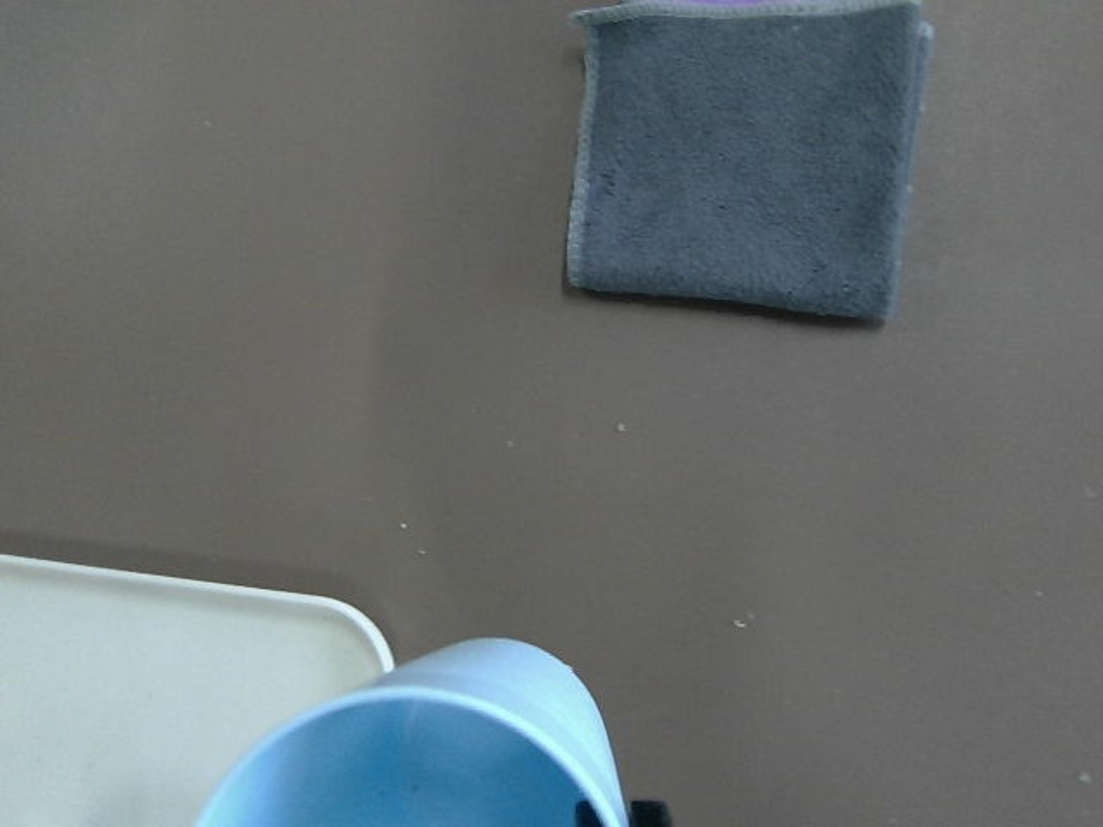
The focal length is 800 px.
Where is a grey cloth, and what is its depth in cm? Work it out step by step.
Pixel: (745, 136)
Opposite edges: (580, 148), (909, 160)
Span in the image = √((909 - 580)² + (160 - 148)²) = 329 px
Real span ≈ 12.3 cm
Distance from the camera = focal length · real span / span in the image = 800 · 12.3 / 329 = 29.9 cm
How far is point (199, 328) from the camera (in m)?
0.348
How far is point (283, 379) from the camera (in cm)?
33.8
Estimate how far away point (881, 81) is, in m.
0.298
